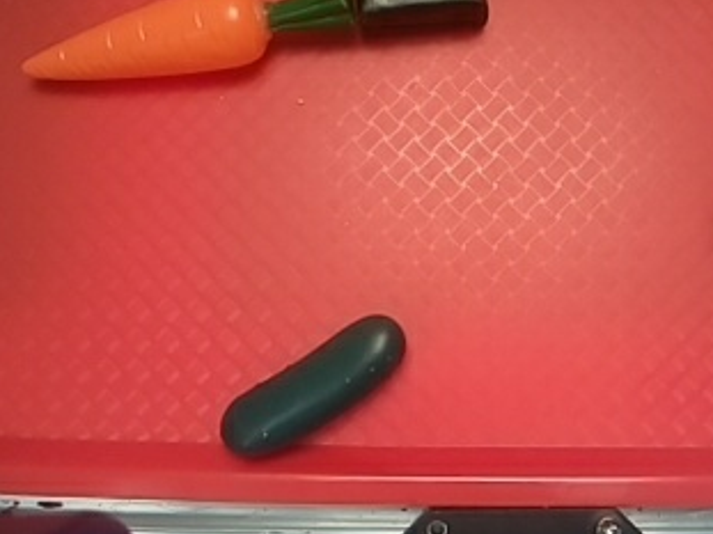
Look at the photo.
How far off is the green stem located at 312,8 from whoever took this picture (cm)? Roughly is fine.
30
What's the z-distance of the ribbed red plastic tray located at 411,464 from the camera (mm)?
280
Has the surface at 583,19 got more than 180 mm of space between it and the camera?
yes
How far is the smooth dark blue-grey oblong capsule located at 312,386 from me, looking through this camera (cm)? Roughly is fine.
28
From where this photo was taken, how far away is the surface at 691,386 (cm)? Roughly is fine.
28
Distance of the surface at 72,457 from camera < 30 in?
yes
